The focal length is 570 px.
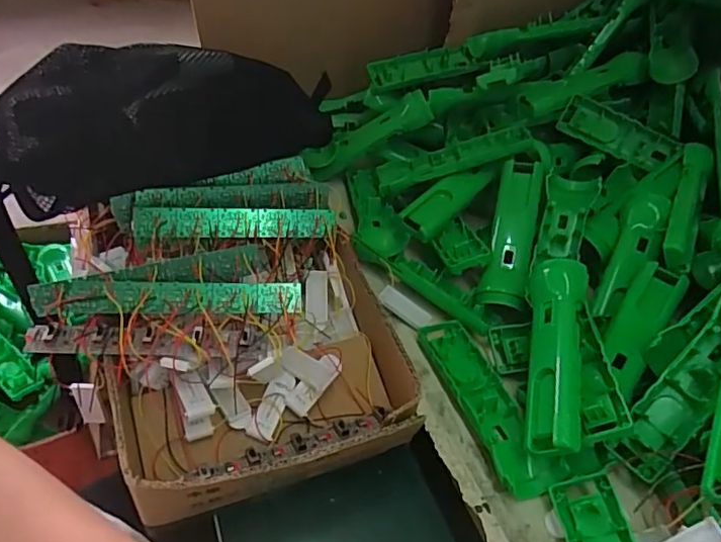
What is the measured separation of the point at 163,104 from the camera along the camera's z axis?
1.498 ft

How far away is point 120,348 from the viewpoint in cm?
38.9

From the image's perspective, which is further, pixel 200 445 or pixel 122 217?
pixel 122 217

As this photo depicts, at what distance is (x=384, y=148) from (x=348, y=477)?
0.36m

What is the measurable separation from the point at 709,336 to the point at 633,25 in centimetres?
35.3

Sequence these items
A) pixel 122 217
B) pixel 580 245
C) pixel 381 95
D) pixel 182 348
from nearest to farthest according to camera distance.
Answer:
1. pixel 182 348
2. pixel 122 217
3. pixel 580 245
4. pixel 381 95

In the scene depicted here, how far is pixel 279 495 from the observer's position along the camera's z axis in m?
0.42

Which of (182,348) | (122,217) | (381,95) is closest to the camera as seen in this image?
(182,348)

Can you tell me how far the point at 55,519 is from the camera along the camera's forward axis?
0.25 m

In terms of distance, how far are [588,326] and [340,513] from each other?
240 mm

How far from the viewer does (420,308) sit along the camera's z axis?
0.53 m

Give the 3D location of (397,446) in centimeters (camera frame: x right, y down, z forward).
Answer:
(2.9, 13.5, 44.2)

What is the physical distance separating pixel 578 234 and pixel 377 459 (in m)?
0.28

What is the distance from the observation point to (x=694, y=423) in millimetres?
415

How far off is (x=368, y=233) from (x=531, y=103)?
0.704ft

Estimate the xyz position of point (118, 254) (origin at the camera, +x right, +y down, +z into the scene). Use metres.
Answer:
(-0.200, -0.014, 0.468)

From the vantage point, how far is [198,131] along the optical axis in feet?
1.63

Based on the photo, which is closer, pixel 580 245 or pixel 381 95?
pixel 580 245

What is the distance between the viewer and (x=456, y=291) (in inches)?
20.93

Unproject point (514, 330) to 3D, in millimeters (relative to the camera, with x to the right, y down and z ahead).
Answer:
(132, 51, 497)

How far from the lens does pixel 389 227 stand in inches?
23.09

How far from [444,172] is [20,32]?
1485 mm

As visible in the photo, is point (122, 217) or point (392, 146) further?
point (392, 146)
